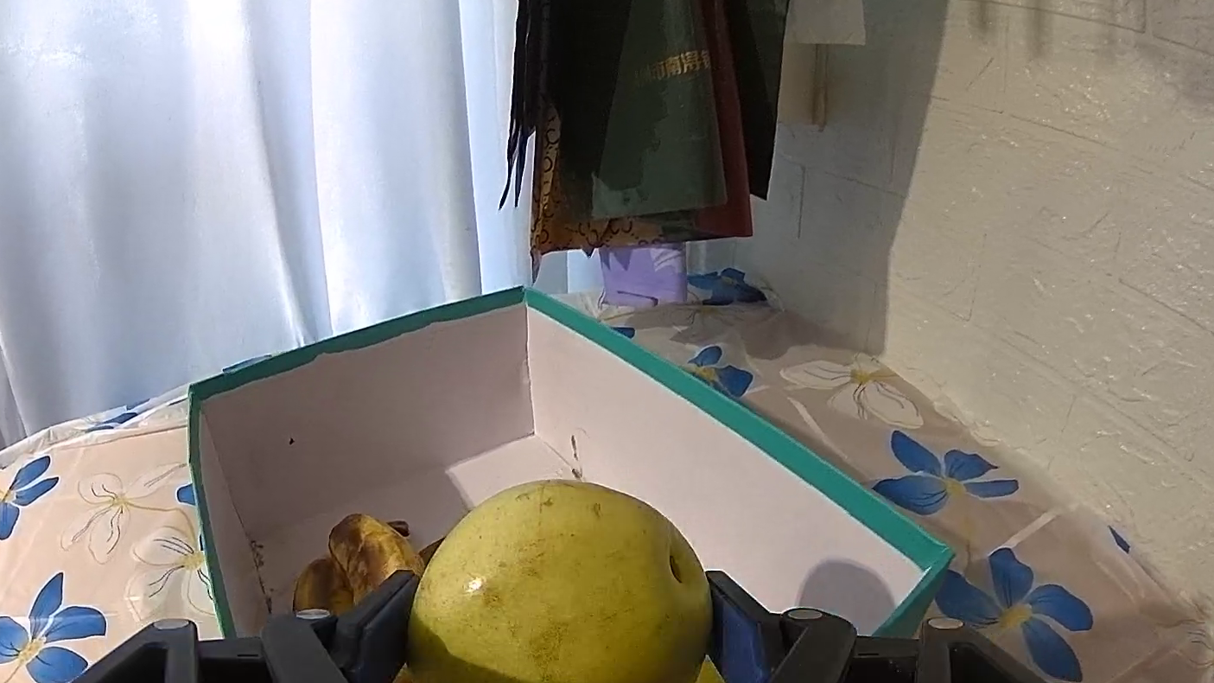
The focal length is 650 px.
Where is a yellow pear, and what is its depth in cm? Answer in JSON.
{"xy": [560, 616], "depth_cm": 10.2}
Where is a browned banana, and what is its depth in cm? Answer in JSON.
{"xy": [359, 547], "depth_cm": 26.6}
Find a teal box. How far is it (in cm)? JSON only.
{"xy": [809, 461], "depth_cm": 22.8}
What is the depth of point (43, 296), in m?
0.454
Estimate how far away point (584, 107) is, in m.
0.362
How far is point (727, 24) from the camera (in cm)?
31.0
